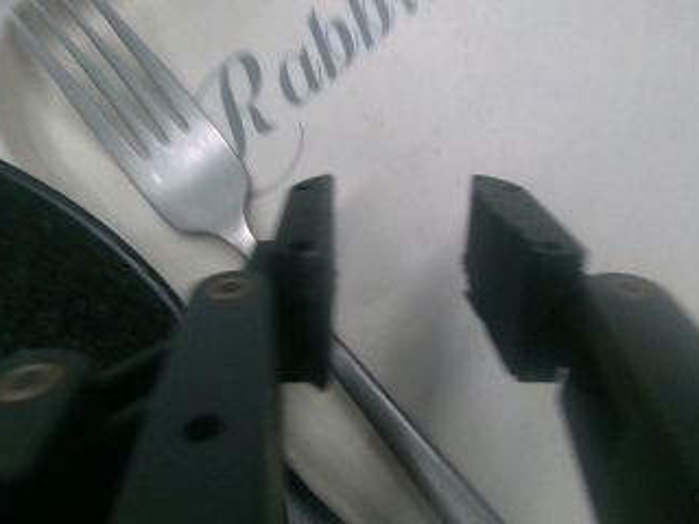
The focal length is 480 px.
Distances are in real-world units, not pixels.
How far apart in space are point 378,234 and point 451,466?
0.06 meters

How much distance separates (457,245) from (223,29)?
0.08 metres

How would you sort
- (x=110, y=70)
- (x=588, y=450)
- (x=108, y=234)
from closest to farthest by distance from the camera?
(x=588, y=450), (x=108, y=234), (x=110, y=70)

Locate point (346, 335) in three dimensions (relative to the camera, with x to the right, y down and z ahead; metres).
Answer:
(-0.001, 0.018, 0.120)

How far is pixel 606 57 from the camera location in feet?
0.43

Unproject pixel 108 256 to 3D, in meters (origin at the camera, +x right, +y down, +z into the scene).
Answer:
(-0.048, -0.001, 0.097)

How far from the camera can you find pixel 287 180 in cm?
12.1

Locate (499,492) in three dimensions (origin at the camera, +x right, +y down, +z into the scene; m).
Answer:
(0.039, 0.060, 0.121)

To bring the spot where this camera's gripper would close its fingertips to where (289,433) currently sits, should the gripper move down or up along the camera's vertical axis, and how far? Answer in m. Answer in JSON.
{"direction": "down", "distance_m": 0.045}

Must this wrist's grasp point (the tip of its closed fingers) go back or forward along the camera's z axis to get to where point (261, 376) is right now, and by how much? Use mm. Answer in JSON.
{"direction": "back", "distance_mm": 47}

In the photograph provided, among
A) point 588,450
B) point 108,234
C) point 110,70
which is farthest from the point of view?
point 110,70

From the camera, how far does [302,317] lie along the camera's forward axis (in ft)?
0.27

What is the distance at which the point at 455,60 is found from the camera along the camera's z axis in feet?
0.42

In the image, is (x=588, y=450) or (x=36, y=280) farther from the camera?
(x=36, y=280)

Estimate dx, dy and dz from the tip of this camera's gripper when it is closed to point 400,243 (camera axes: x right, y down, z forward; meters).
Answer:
(0.004, 0.000, 0.016)

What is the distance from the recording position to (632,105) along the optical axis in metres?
0.13

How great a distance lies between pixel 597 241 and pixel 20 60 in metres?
0.15

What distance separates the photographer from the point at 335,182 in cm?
12.2

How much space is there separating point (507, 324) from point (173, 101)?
95mm

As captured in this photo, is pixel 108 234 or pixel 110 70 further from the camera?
pixel 110 70

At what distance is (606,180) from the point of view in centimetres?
12.9

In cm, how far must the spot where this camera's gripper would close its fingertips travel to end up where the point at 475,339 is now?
3.8

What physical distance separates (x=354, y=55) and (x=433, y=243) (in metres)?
0.05

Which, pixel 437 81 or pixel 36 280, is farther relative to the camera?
pixel 437 81

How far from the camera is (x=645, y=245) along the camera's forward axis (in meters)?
0.13

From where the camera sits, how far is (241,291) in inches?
3.06

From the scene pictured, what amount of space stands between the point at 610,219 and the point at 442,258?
50 mm
